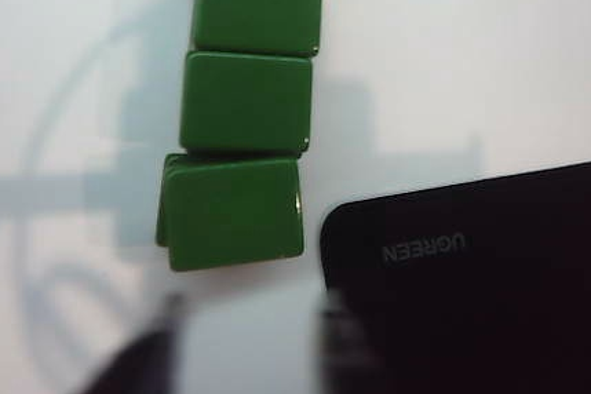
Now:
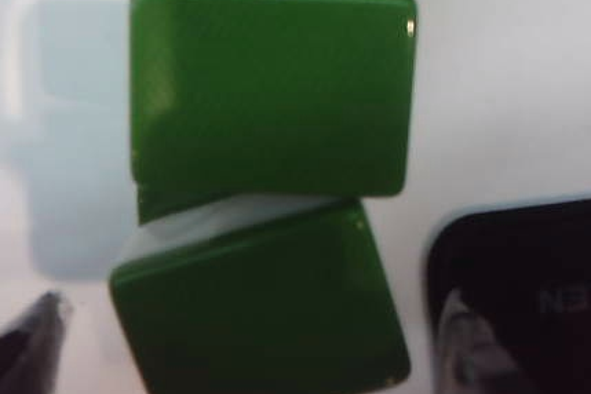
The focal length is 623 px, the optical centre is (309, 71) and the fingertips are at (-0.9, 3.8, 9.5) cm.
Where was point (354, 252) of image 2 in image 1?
[288, 177]
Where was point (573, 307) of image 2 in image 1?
[403, 257]
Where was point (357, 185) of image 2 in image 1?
[288, 143]
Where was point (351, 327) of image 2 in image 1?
[286, 217]
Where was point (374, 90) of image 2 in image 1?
[294, 99]
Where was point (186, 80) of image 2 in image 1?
[210, 94]
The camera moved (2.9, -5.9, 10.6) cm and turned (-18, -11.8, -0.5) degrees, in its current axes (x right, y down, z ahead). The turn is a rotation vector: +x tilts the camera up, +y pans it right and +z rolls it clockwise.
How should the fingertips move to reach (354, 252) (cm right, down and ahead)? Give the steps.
Match in image 1: (288, 177)
Lens distortion: small
With the camera's turn undone = (288, 177) rotated by (18, 11.8, 0.5) degrees = (418, -21)
Shift in y = -21 − 252 = -273 px
Pixels from centre = -21 − 71 = -92 px
Depth = (focal length × move down − pixels from centre × move ahead) ÷ shift = (623 × (-5.9) − (-92) × 10.6) ÷ (-273) = (-3675.7 − (-975.2)) ÷ (-273) = -2700.5 ÷ (-273) = 9.9 cm
Right of the camera = (x − centre x) × depth ÷ focal length = (354 − 309) × 9.9 ÷ 623 = 0.7 cm
Down from the camera = (y − centre y) × depth ÷ focal length = (252 − 71) × 9.9 ÷ 623 = 2.9 cm
From the fingertips = (right, down, depth) − fingertips = (0.7, 2.9, 9.9) − (-0.9, 3.8, 9.5) = (1.6, -0.9, 0.4) cm
Between the fingers? maybe
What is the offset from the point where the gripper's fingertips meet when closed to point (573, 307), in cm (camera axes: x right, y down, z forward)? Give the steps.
Match in image 1: (403, 257)
Lens distortion: small
With the camera's turn undone = (403, 257) rotated by (18, 11.8, 0.5) degrees = (533, 61)
Shift in y = 61 − 307 = -246 px
Pixels from centre = 61 − 71 = -10 px
Depth = (focal length × move down − pixels from centre × move ahead) ÷ shift = (623 × (-5.9) − (-10) × 10.6) ÷ (-246) = (-3675.7 − (-106)) ÷ (-246) = -3569.7 ÷ (-246) = 14.5 cm
Right of the camera = (x − centre x) × depth ÷ focal length = (573 − 309) × 14.5 ÷ 623 = 6.1 cm
Down from the camera = (y − centre y) × depth ÷ focal length = (307 − 71) × 14.5 ÷ 623 = 5.5 cm
From the fingertips = (right, down, depth) − fingertips = (6.1, 5.5, 14.5) − (-0.9, 3.8, 9.5) = (7.0, 1.7, 5.0) cm
Between the fingers? no
